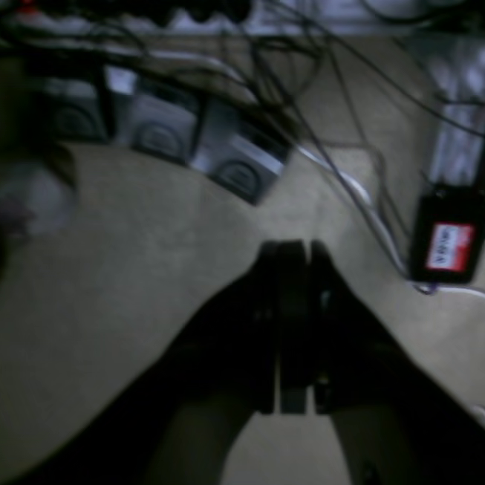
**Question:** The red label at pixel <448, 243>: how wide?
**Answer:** 61 mm.

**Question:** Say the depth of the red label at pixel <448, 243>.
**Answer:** 594 mm.

